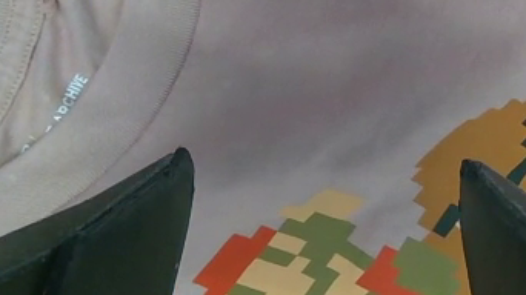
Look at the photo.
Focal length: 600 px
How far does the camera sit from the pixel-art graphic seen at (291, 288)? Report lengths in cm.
23.3
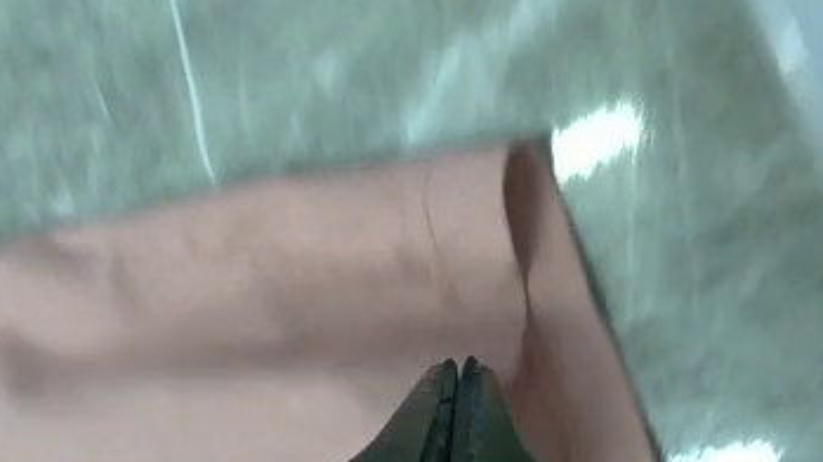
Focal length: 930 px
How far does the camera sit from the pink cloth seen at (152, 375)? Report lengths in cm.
26.7
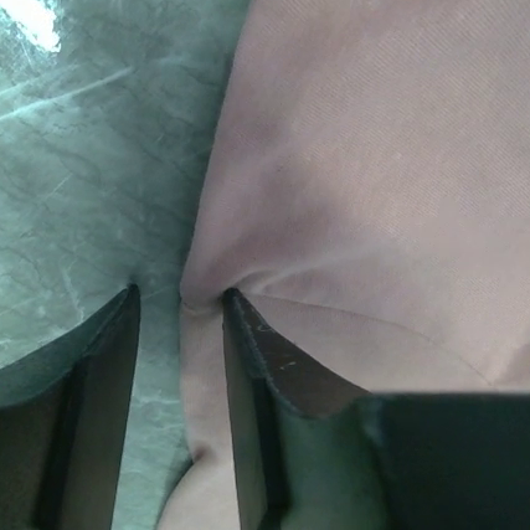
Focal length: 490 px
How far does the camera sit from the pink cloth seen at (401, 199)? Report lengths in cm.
13.5
